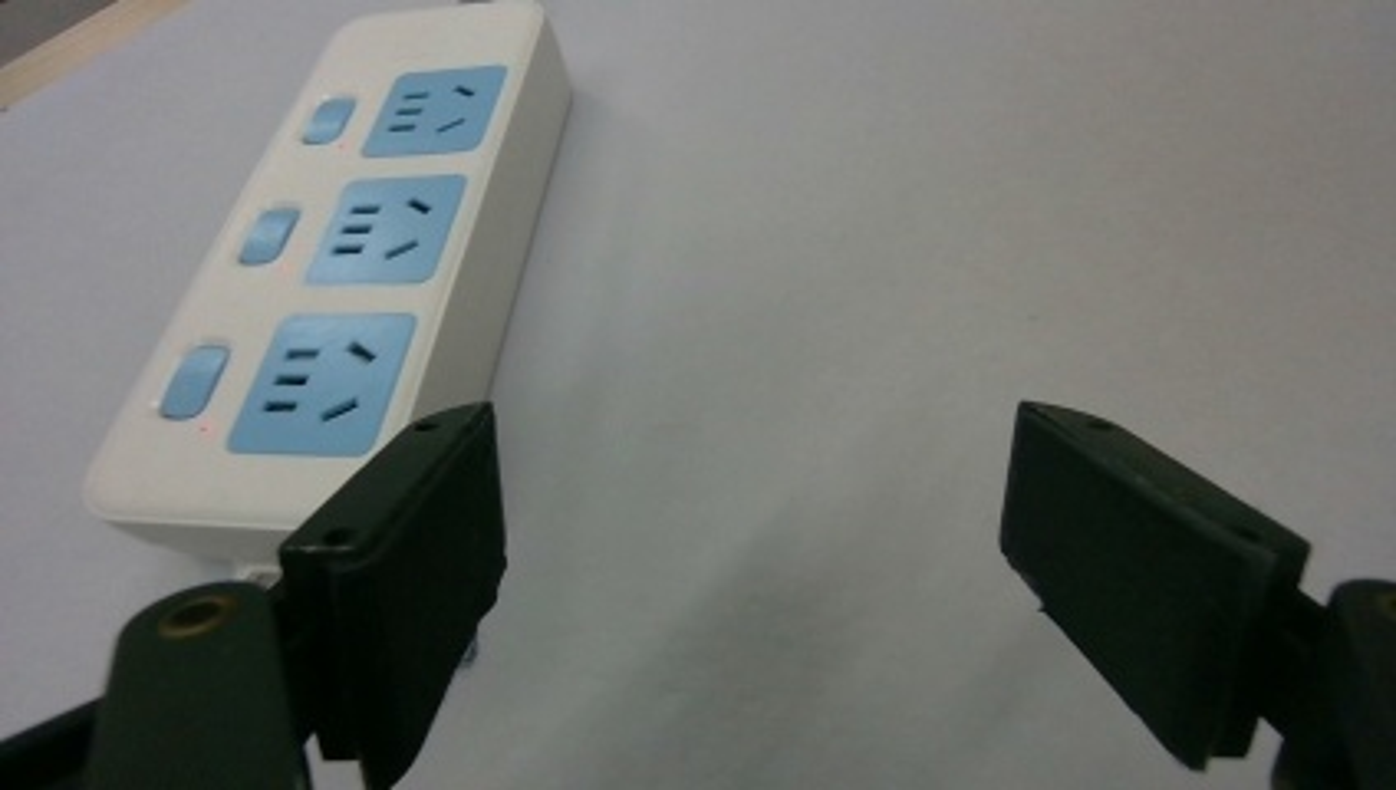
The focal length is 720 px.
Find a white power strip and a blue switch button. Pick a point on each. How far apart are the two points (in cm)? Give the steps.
White power strip: pixel (330, 337), depth ≈ 15.6 cm
Blue switch button: pixel (205, 360), depth ≈ 15.9 cm
Gap in the image plane ≈ 3.0 cm
Depth gap = 15.9 - 15.6 = 0.3 cm
Total distance = sqrt(gap in the image plane^2 + depth gap^2) = sqrt(3.0^2 + 0.3^2) = 3.0 cm
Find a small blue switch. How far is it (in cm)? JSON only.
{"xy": [274, 225], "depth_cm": 17.9}
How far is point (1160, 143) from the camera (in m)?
0.19
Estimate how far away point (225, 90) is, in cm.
27.1
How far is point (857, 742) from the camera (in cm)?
12.9
